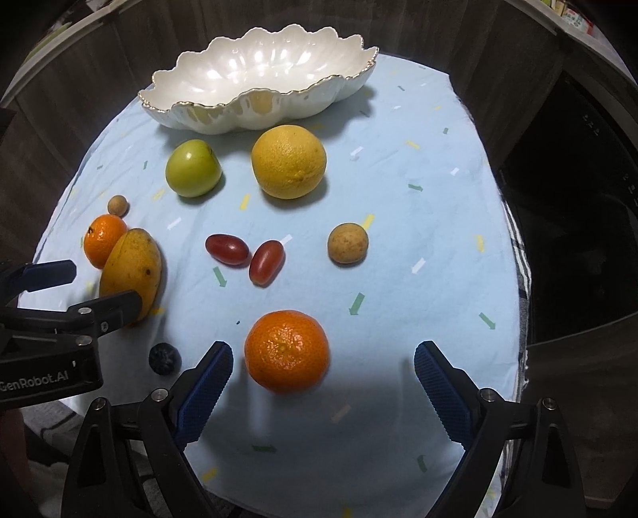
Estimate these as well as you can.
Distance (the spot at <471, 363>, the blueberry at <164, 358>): 20 cm
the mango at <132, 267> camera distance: 13 cm
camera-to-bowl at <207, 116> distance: 16 cm
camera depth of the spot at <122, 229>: 15 cm
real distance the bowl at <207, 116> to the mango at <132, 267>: 13 cm
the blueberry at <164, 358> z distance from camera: 13 cm
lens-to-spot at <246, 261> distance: 16 cm
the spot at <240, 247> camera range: 15 cm
